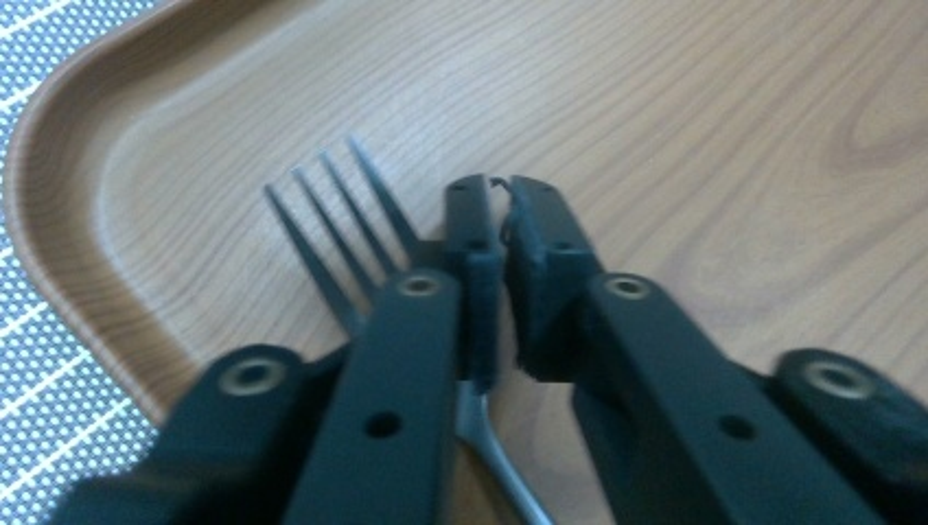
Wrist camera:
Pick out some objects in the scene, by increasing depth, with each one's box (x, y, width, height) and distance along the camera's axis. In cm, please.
1. metal fork: [265, 140, 289, 385]; 10.4 cm
2. brown wooden tray: [4, 0, 924, 523]; 12.6 cm

